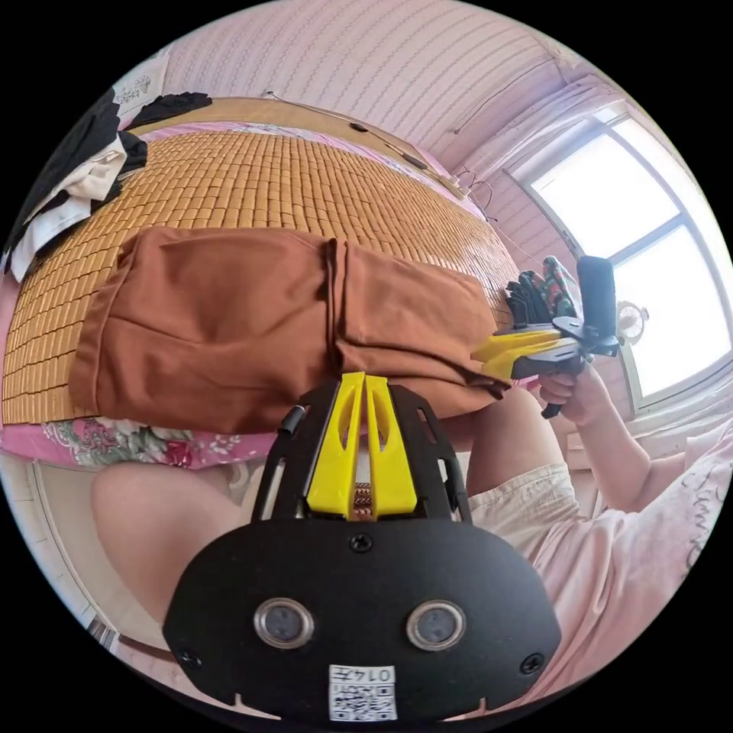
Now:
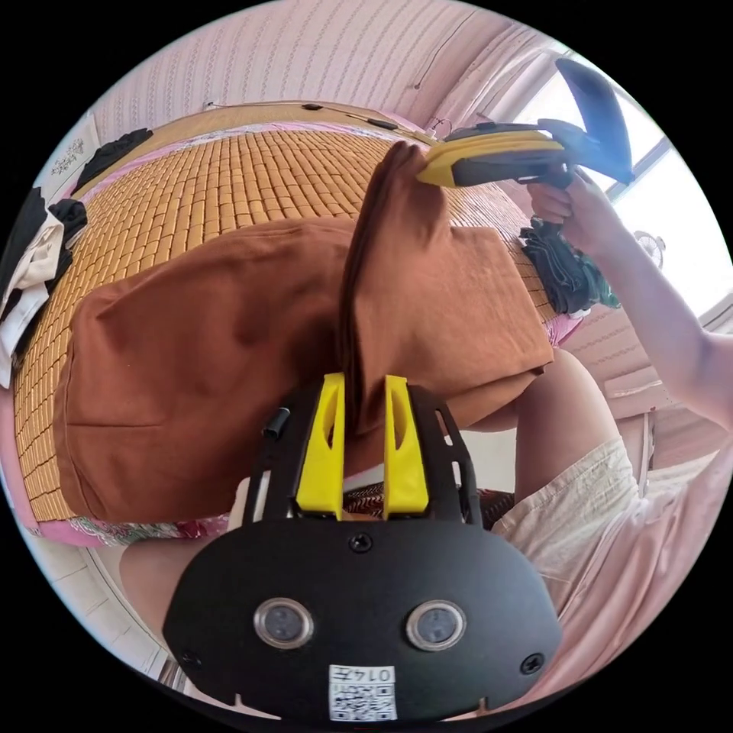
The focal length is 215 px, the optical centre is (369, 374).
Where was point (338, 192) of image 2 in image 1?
[364, 218]
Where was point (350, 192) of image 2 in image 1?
[374, 221]
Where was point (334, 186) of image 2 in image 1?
[362, 212]
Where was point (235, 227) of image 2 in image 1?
[280, 223]
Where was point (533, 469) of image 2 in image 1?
[483, 474]
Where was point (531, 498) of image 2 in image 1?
[479, 497]
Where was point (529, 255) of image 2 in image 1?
[510, 305]
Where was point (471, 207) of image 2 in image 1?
[470, 255]
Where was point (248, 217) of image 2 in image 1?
[291, 218]
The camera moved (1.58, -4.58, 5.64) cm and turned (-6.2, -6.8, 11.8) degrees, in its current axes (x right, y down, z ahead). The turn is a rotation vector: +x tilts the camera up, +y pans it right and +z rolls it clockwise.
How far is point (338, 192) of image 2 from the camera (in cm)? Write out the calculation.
Match in image 1: (364, 218)
Lens distortion: too large to triangulate
Depth by eye ≈ 28.7 cm
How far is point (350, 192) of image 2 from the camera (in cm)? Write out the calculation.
Match in image 1: (374, 221)
Lens distortion: too large to triangulate
Depth by eye ≈ 29.5 cm
